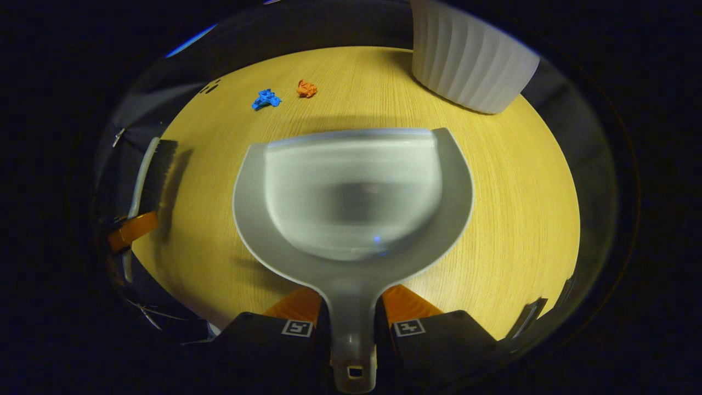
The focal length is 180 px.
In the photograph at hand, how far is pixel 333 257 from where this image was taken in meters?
0.132

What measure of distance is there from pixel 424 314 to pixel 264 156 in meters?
0.202

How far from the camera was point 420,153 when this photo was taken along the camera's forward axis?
0.485 feet

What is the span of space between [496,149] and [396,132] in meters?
0.141

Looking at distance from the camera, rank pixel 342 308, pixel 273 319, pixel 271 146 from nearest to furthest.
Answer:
pixel 273 319 → pixel 342 308 → pixel 271 146

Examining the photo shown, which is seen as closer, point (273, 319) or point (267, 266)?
point (273, 319)

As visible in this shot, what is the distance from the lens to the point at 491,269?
0.118m

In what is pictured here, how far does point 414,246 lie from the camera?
12.2 centimetres

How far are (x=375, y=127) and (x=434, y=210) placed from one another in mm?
118

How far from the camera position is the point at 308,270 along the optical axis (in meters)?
0.110

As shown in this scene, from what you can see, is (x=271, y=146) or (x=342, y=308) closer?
(x=342, y=308)

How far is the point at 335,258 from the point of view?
0.132 m

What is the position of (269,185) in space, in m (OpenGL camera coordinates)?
(-0.081, 0.019, -0.157)

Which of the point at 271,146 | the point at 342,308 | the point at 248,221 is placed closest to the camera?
the point at 342,308

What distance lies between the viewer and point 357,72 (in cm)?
21.9

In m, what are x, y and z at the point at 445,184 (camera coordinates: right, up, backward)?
(0.079, 0.017, -0.134)

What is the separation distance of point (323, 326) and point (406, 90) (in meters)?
0.301

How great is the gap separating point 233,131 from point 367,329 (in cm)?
30.2

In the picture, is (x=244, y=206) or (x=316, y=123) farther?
(x=316, y=123)

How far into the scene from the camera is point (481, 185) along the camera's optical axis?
0.145 metres

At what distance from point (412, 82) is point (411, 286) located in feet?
1.014

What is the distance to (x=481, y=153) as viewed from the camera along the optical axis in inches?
6.14

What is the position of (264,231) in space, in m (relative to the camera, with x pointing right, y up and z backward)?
(-0.071, -0.027, -0.128)
